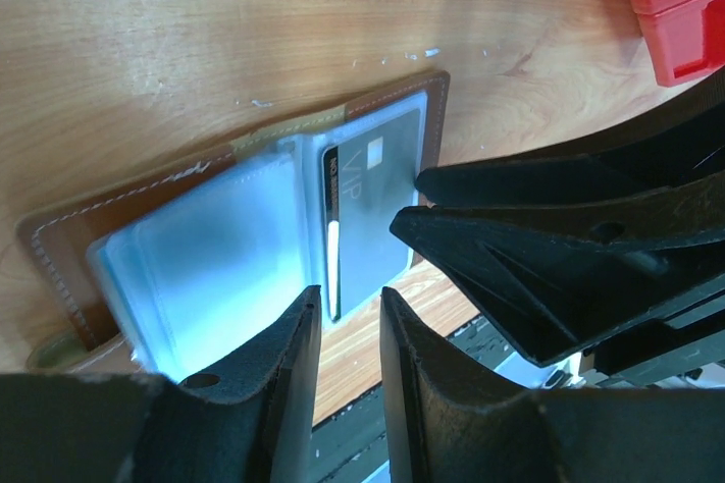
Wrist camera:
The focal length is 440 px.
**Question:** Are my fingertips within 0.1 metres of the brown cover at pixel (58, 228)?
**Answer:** yes

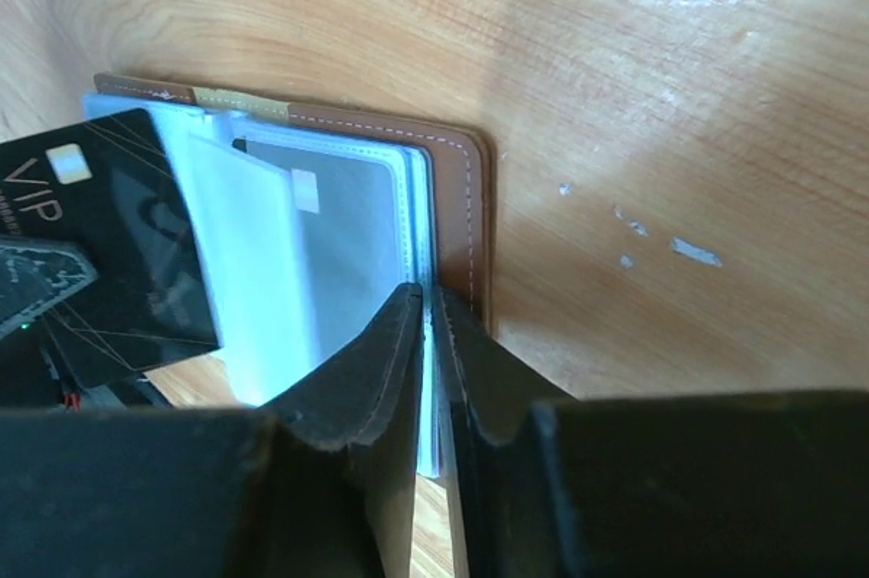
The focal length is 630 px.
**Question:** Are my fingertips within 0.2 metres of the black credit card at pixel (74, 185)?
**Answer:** yes

